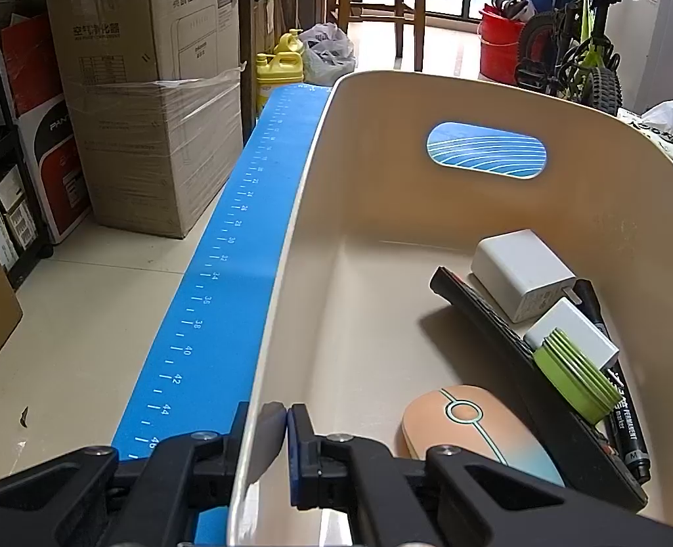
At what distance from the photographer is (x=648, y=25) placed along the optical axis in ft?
3.604

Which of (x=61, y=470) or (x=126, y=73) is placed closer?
(x=61, y=470)

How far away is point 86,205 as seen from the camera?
104.5cm

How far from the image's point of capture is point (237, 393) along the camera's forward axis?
0.233 meters

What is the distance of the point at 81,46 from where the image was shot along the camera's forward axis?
0.756 meters

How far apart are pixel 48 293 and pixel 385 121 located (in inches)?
34.33

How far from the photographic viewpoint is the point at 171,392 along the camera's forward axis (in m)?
0.229

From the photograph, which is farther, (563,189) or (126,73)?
(126,73)

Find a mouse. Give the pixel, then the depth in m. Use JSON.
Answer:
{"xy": [478, 435], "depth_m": 0.197}

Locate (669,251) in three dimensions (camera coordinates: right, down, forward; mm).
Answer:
(185, -14, 226)

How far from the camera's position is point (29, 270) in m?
0.909

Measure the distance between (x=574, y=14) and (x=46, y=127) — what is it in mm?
1383

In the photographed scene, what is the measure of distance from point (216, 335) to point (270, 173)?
0.581 feet

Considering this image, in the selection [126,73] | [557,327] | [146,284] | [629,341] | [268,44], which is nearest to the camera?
[557,327]

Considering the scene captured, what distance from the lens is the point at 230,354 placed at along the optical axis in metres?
0.251

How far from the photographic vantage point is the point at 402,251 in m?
0.320

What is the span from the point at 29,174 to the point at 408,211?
0.868 metres

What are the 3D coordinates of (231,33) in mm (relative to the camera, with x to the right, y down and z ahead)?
(-227, -557, 1019)

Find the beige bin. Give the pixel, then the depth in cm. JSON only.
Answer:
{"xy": [668, 234], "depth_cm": 22.7}
